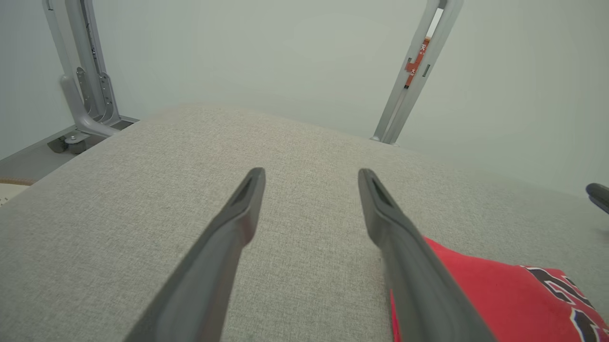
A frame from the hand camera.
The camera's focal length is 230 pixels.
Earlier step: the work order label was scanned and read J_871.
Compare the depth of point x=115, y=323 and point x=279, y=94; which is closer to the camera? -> Point x=115, y=323
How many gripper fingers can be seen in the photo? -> Two gripper fingers can be seen.
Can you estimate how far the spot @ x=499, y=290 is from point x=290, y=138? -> 0.327 metres
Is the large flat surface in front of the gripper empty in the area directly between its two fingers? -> Yes, nothing is lying on the surface between the two fingers.
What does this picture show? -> A two-fingered gripper is over a speckled grey surface with a red item with black and white markings at the lower right, and metal posts and pale walls stand behind.
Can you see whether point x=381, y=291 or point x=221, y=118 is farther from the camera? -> Point x=221, y=118
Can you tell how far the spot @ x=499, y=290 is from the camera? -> 0.192 metres
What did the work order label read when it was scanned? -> It read J_871.
